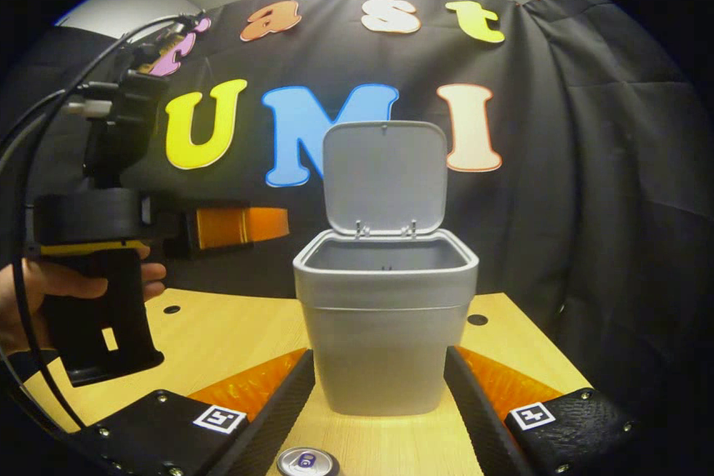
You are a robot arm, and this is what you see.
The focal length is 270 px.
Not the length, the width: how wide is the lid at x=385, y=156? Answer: 18.9 cm
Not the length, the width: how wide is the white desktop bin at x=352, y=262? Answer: 17.7 cm
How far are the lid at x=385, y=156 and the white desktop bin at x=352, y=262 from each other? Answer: 19.4 cm
